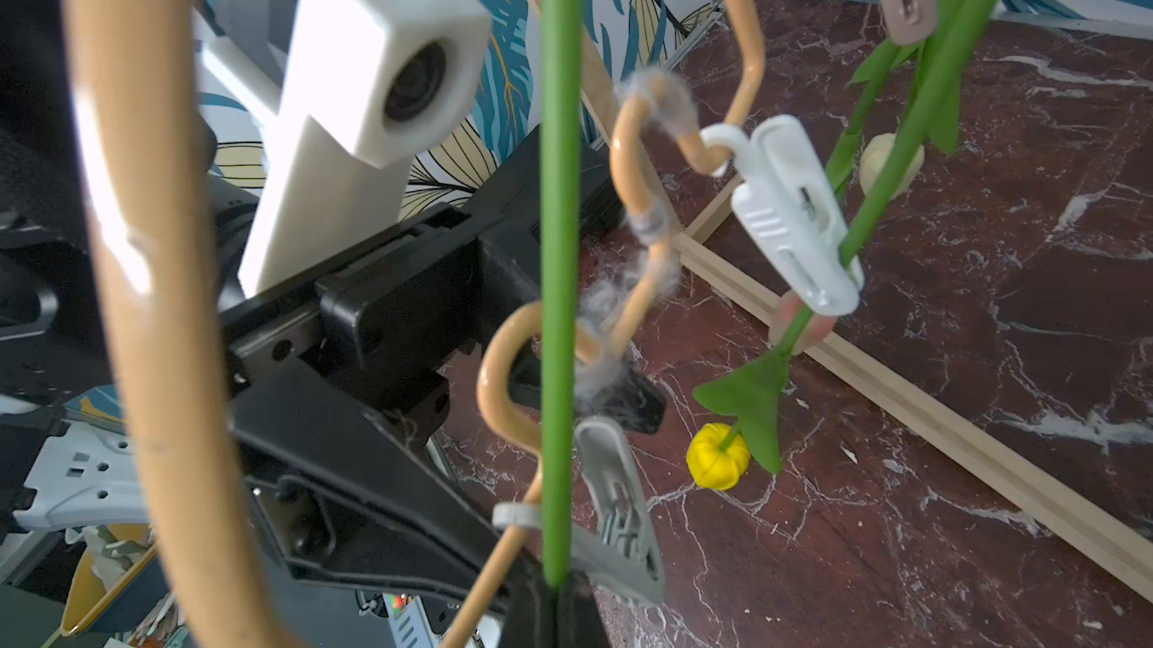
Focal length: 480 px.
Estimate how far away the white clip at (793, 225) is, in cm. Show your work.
Actual size ≈ 5.7 cm
Opposite edges: (753, 131), (832, 316)
Size in pixels = √((832 − 753)² + (316 − 131)²) = 201 px
Distance from the camera = focal length × actual size / size in pixels = 480 × 5.7 / 201 = 13.6 cm
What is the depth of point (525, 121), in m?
0.70
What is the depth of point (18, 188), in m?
0.13
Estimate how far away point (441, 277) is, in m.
0.15
